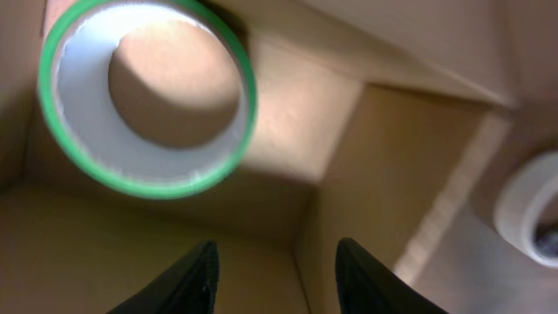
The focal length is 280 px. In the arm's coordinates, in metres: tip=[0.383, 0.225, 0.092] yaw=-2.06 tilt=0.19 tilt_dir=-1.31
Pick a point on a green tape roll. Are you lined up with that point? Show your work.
Green tape roll: pixel (148, 170)
Going straight down, the gripper lands at: (256, 163)
Offset right in the image ≈ -0.059 m
Offset up in the image ≈ 0.009 m (measured in the arm's xy plane; from this camera angle, the point appears below the landing spot)
Image right, in the arm's axes = (cos(yaw), sin(yaw)) = (cos(-2.06), sin(-2.06)) = (-0.470, -0.883)
Image up, in the arm's axes = (-sin(yaw), cos(yaw)) = (0.883, -0.470)
Move = offset right × image right + offset up × image up = -0.059 × (-0.470, -0.883) + 0.009 × (0.883, -0.470) = (0.036, 0.048) m
Goal = tip + move = (0.383, 0.225) + (0.036, 0.048) = (0.419, 0.273) m
Length of the move = √(0.036² + 0.048²) = 0.060 m
Lined up (within 0.02 m)? 0.060 ≥ 0.02, so no
